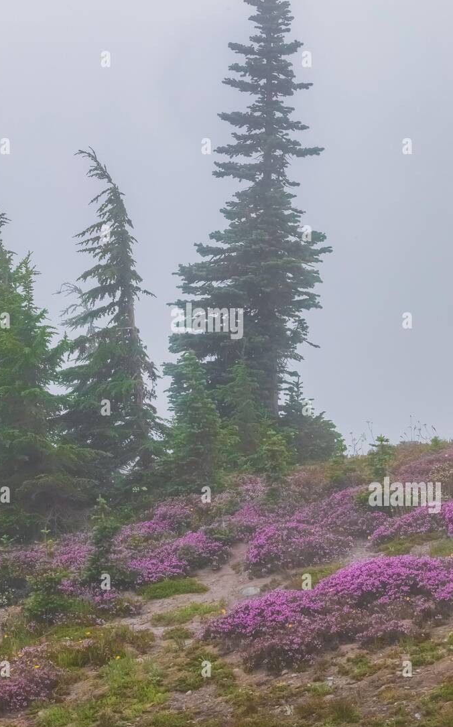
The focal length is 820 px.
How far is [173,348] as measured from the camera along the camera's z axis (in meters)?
37.6

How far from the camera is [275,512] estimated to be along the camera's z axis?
2302cm

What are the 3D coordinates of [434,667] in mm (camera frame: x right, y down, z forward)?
(3230, 4715, 12895)

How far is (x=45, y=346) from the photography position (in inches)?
1038

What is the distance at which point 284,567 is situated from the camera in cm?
1950

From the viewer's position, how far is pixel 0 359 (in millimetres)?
26537

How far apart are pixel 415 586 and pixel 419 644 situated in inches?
80.4

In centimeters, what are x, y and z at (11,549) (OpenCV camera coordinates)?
(-604, 522, 2294)

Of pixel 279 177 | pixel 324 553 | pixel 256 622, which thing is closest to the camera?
pixel 256 622

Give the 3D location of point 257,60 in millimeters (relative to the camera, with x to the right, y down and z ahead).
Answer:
(1598, -15536, 41938)

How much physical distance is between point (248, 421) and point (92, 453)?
724cm

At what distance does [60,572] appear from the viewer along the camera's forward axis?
62.4 feet

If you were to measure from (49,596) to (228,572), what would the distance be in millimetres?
4464

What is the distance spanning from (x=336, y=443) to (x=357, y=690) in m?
21.3

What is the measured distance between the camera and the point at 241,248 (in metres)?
38.0

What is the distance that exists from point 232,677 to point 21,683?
3.69m

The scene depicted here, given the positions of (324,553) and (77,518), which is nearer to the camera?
(324,553)

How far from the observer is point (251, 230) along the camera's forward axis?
3886 cm

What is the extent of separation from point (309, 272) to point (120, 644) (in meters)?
24.7

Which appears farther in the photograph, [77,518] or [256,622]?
[77,518]

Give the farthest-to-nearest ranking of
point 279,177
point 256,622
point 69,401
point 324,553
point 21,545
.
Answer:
point 279,177 → point 69,401 → point 21,545 → point 324,553 → point 256,622

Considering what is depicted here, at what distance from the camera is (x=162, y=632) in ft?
55.8

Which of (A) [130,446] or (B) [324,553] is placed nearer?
(B) [324,553]
